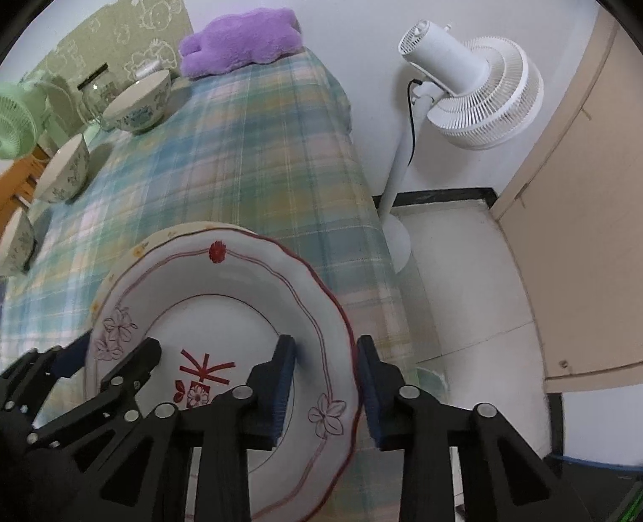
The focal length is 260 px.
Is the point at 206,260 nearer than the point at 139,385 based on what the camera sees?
No

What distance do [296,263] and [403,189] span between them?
0.952 metres

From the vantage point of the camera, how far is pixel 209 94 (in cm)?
32.5

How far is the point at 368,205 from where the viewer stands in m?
0.219

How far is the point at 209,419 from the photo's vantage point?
0.200 feet

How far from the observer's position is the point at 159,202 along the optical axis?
234 millimetres

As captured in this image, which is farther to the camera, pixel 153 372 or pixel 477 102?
pixel 477 102

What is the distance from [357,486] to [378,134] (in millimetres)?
791

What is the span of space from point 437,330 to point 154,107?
1007 millimetres

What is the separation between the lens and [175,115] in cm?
30.9

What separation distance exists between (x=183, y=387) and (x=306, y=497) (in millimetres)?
92

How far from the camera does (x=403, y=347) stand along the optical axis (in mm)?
167

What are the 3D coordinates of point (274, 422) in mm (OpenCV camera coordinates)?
(-14, 49, 67)

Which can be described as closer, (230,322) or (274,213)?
(230,322)

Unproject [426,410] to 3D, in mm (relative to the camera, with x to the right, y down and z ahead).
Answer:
(32, 45, 65)

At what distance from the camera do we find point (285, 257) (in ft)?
0.429

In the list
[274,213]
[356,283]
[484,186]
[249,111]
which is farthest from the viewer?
[484,186]

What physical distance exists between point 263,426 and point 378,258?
153 mm

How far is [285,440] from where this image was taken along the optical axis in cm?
10.4

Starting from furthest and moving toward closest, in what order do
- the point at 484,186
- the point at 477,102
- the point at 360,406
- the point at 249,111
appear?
the point at 484,186 → the point at 477,102 → the point at 249,111 → the point at 360,406

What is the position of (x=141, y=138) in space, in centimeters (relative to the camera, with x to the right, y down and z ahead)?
(-27.8, -19.6, 29.8)

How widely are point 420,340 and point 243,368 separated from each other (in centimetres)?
85.3

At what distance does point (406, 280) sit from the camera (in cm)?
94.0
